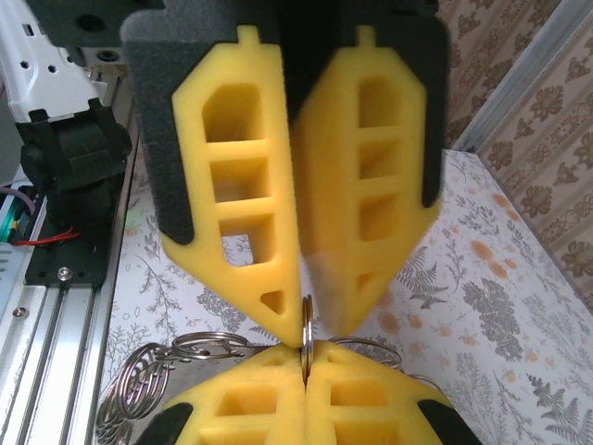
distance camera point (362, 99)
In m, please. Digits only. 0.080
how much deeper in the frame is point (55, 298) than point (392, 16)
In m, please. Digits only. 0.289
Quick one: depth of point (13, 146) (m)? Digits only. 0.466
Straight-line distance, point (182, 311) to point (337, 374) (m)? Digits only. 0.350
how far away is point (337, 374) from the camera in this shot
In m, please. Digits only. 0.072
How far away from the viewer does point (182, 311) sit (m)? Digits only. 0.389
